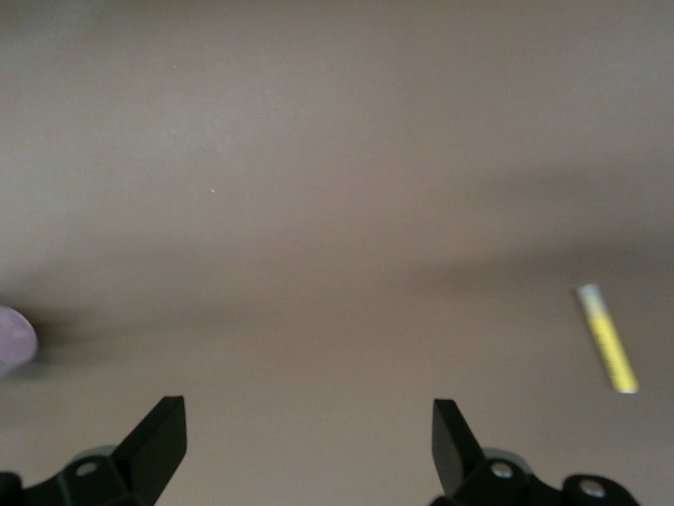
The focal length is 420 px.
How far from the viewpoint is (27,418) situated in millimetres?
599

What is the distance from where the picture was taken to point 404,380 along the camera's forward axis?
1.629ft

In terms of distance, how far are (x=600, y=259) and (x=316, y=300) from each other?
1.003ft

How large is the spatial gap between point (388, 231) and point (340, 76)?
6.50 inches

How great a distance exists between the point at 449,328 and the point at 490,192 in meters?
0.157

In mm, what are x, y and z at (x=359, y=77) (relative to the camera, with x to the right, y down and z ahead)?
(22, -174, 416)

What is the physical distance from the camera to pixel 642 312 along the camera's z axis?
435 mm

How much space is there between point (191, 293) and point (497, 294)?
1.165 feet

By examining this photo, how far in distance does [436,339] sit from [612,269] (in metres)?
0.198

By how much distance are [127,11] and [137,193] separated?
7.40 inches

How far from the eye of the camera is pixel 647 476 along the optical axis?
19.03 inches

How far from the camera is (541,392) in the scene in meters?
0.475

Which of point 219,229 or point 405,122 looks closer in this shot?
point 405,122

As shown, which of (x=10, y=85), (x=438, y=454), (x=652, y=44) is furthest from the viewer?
(x=10, y=85)

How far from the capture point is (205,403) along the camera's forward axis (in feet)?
1.794

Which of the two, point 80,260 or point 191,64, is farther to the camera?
point 80,260

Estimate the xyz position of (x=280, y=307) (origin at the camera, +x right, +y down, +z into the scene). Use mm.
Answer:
(-67, 64, 495)

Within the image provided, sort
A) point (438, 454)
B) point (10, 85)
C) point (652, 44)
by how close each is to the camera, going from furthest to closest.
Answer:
point (10, 85) → point (652, 44) → point (438, 454)

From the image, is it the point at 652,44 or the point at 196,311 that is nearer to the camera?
the point at 652,44

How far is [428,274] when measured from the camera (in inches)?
18.04

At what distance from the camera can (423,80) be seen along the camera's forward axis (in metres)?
0.408

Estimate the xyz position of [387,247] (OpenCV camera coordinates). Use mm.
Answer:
(55, -6, 457)

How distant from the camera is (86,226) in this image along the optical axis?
0.504 metres
